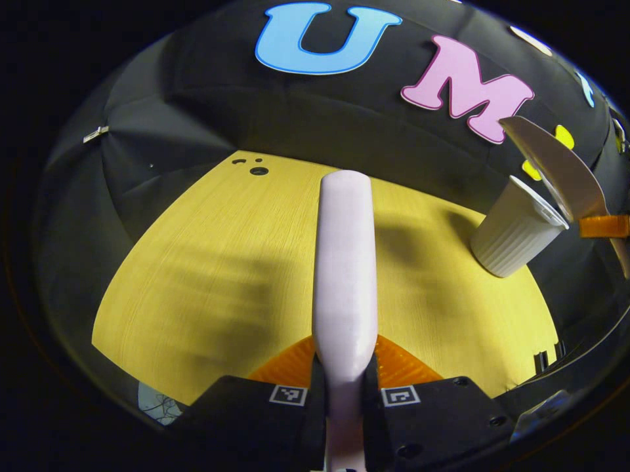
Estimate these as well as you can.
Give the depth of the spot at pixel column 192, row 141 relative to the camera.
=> 52.5 centimetres.
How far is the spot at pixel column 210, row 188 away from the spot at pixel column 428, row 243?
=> 58.1 centimetres.
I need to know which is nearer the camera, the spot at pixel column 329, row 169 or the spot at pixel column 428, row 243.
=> The spot at pixel column 428, row 243.
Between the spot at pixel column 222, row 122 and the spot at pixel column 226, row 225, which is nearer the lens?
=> The spot at pixel column 226, row 225.
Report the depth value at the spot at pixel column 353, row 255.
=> 12.0 centimetres.
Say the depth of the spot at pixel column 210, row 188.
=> 49.8 centimetres.
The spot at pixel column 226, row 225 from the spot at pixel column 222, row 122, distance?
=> 43.9 centimetres.
